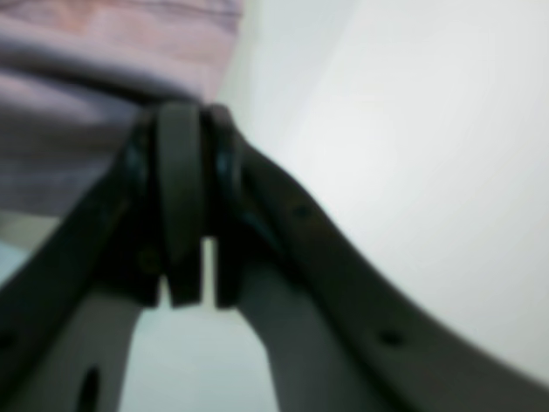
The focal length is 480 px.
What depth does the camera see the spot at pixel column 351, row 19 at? 243 millimeters
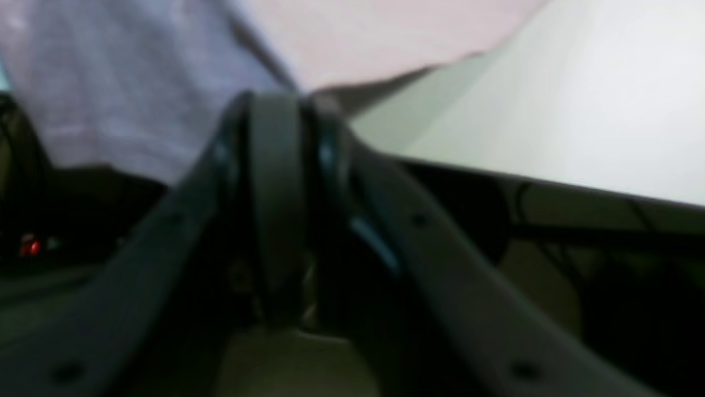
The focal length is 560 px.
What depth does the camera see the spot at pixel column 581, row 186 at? 226 millimeters
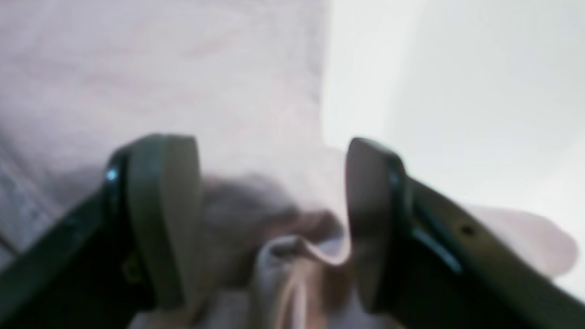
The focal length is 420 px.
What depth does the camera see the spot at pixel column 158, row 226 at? 80 millimeters
